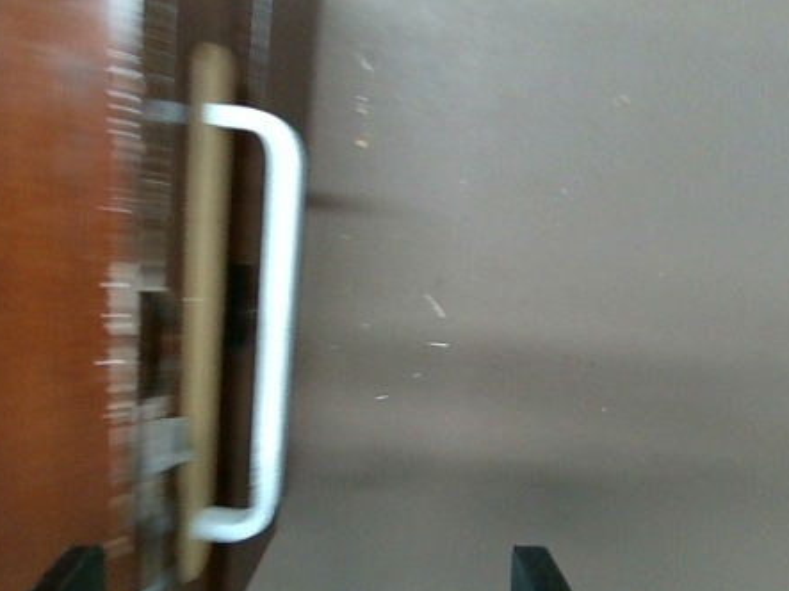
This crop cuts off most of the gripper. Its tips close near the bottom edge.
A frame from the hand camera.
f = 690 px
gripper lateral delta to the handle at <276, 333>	Left 0.6 inches.
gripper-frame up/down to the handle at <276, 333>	Up 1.8 inches.
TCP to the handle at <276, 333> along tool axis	3.4 inches.
